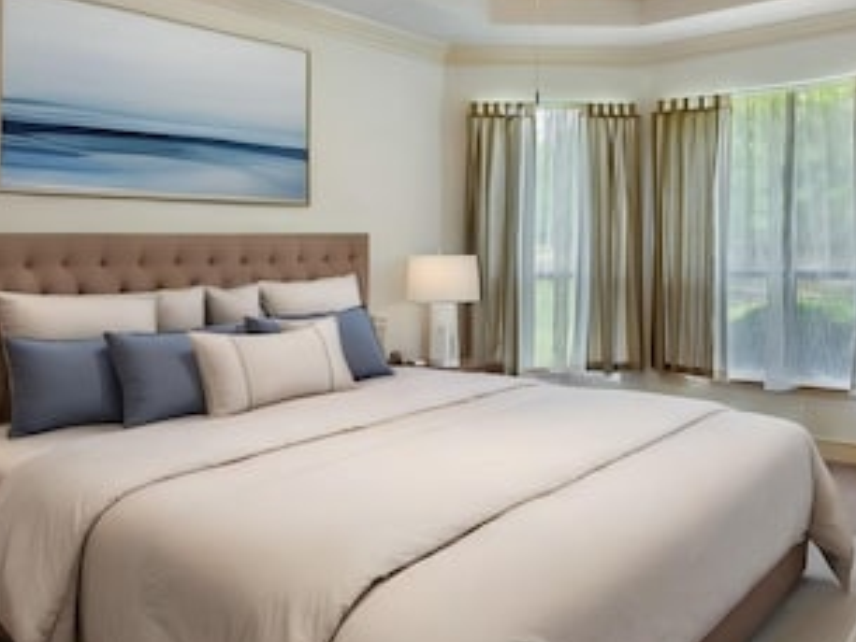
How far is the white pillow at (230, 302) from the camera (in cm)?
381.1
